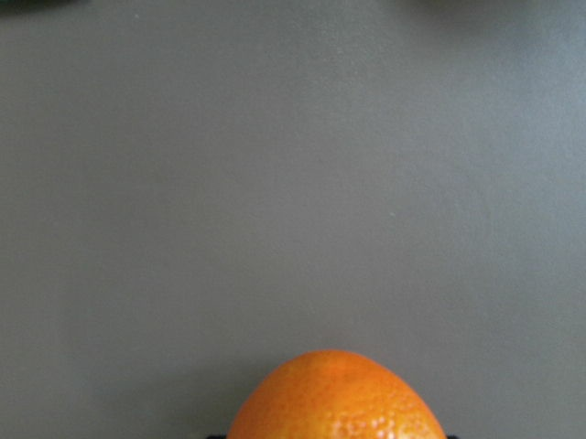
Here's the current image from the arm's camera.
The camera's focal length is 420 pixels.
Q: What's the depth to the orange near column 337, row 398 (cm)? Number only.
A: 12.3
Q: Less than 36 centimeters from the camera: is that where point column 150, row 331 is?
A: yep
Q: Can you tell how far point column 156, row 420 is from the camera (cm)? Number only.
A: 16.4
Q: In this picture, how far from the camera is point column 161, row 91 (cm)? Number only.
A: 17.6
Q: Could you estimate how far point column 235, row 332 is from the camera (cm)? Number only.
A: 16.8
